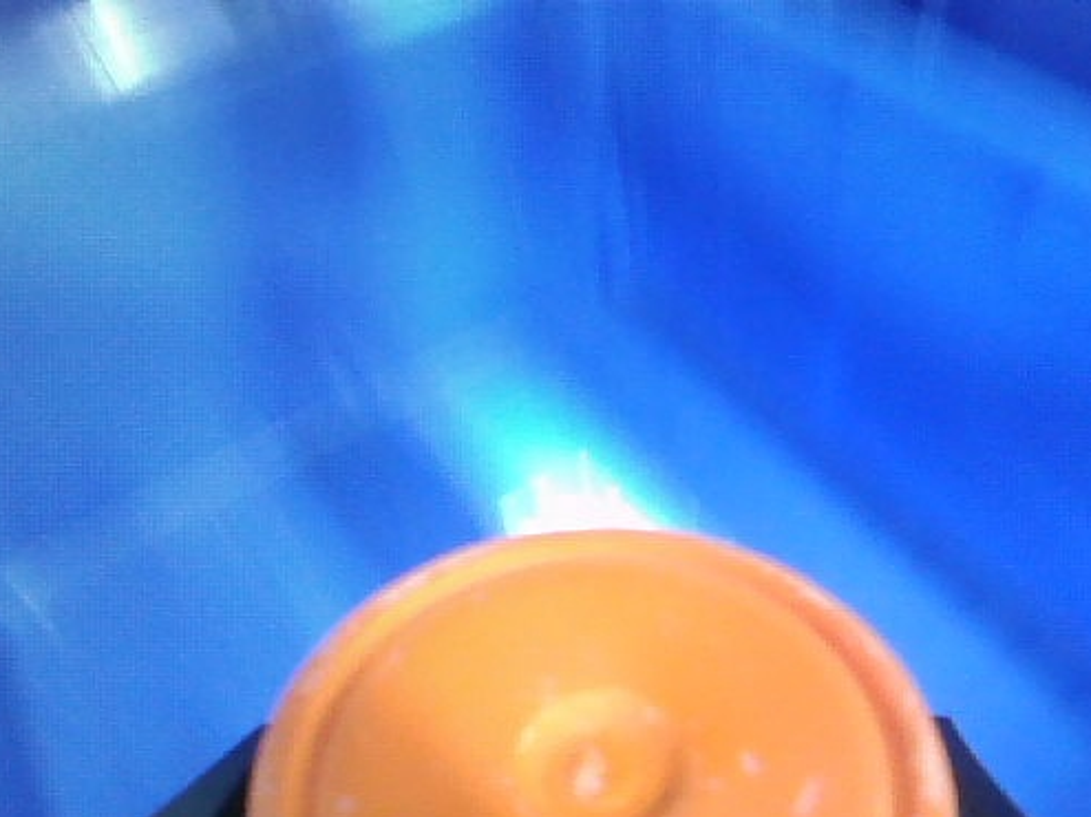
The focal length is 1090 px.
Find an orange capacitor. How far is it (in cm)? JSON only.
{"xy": [604, 793], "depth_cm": 7.9}
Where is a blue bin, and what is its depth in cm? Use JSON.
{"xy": [924, 303], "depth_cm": 32.4}
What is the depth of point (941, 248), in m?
0.31
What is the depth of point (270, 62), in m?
0.34
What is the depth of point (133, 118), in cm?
32.5
